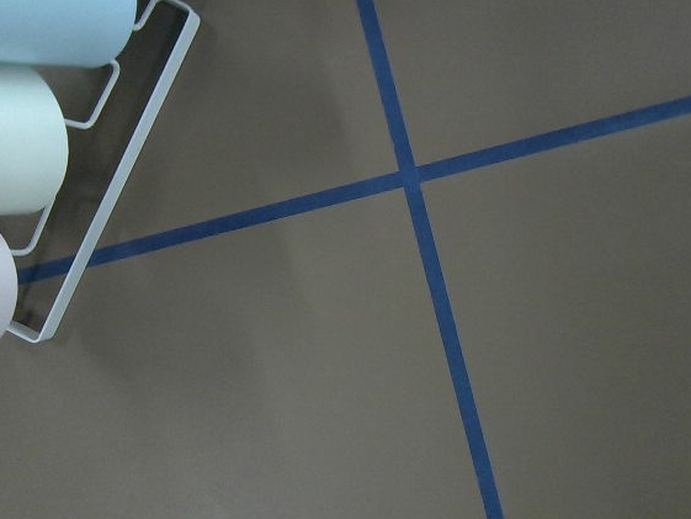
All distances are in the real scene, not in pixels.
How far off is pixel [452, 319] from pixel [171, 406]?
Answer:
I get 7.2in.
Could you estimate how far pixel [452, 319] is from the camera?
Answer:
It's about 13.4in away.
Camera-to-pixel [150, 302] range?
Answer:
It's roughly 14.2in from the lens.
Please give distance of pixel [477, 116] from pixel [150, 302].
Answer:
approx 9.0in
